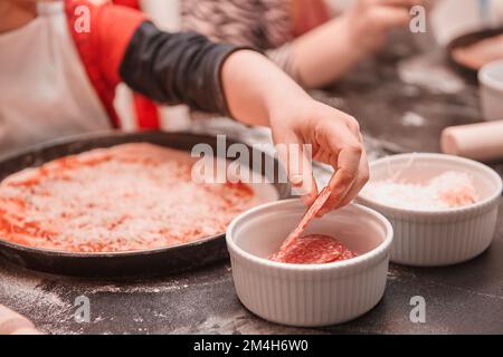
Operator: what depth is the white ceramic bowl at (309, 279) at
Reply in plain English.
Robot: Looks like 659 mm.
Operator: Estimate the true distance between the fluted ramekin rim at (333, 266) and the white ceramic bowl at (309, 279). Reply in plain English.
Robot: I get 17 mm.
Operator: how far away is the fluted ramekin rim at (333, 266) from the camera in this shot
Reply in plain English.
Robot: It's roughly 657 mm from the lens.
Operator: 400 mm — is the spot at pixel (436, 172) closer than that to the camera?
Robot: No
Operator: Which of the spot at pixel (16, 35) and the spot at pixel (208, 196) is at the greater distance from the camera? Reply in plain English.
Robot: I'd go with the spot at pixel (16, 35).
